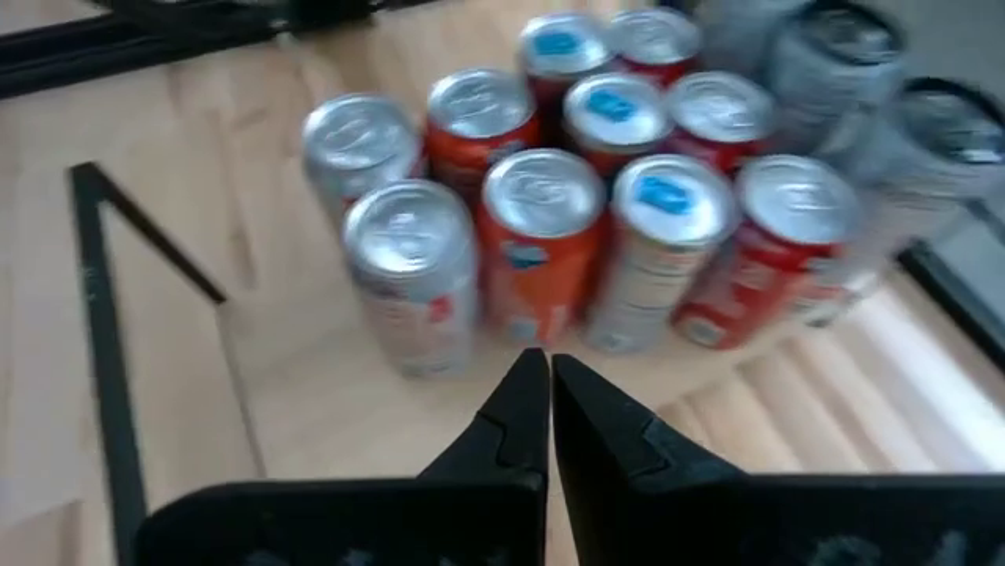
**Question:** Any idea how wide the silver-topped can at pixel (405, 228) is? Report lengths in cm.
**Answer:** 5.6

**Question:** what depth is the silver-topped can at pixel (405, 228) at
Report lengths in cm.
**Answer:** 22.9

